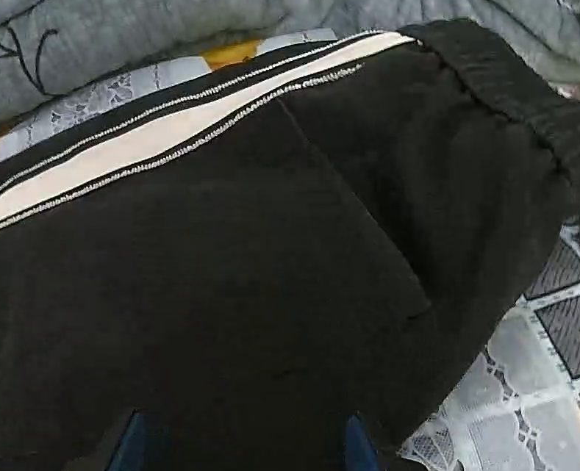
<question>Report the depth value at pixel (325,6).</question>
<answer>32.6 centimeters</answer>
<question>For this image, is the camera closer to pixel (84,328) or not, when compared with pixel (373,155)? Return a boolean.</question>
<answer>true</answer>
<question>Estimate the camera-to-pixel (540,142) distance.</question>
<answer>14.3 centimeters</answer>
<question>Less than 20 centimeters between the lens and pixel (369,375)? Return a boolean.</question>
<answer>true</answer>
